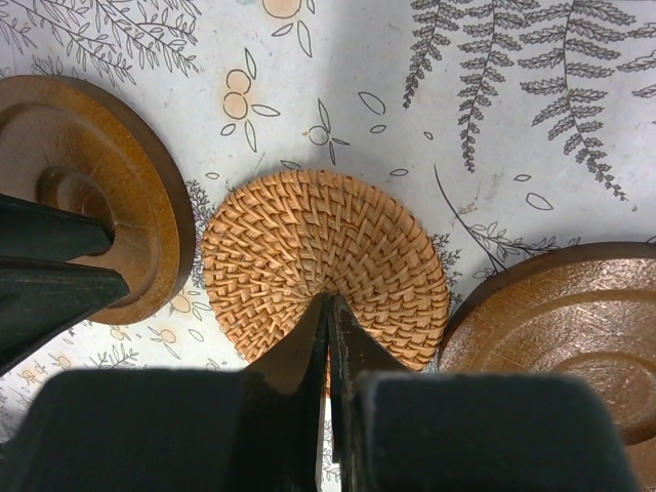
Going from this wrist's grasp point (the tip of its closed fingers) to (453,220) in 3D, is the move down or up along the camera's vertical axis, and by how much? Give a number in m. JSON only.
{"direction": "up", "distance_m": 0.028}

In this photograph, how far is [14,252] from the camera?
157 mm

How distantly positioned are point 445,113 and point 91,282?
0.13 m

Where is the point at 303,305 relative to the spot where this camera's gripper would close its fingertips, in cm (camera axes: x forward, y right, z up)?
(0.7, -1.0, -0.3)

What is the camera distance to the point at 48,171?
0.544 feet

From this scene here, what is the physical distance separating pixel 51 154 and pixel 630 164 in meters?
0.20

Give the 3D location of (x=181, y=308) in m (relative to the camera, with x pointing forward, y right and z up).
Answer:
(0.187, -0.070, -0.027)

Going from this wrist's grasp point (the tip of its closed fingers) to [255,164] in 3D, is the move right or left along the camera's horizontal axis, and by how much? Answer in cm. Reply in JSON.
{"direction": "left", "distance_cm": 2.7}

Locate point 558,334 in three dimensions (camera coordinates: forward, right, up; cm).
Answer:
(12.8, 7.3, -2.7)

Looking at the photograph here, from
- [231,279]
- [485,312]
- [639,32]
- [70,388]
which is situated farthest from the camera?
[231,279]

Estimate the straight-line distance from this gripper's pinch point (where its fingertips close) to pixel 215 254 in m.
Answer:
0.05

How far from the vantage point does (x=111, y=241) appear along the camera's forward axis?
175 mm

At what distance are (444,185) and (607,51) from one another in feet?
0.17

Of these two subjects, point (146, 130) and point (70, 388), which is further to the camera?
point (146, 130)

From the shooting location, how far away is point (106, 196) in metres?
0.16

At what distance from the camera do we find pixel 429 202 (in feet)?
0.43

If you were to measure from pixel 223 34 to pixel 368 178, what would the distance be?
0.217ft

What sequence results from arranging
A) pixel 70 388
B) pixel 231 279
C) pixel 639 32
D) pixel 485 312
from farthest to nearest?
pixel 231 279 → pixel 485 312 → pixel 639 32 → pixel 70 388

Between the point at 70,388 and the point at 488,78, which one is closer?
the point at 70,388

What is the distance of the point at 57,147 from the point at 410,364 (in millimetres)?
163

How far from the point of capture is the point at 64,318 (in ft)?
0.47

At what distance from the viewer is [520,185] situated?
122 mm

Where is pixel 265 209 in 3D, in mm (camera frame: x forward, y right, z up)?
(144, -24, 15)

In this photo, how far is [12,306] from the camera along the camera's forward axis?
0.13 metres

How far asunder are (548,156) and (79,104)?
16.1cm

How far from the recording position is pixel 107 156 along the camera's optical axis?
5.98 inches
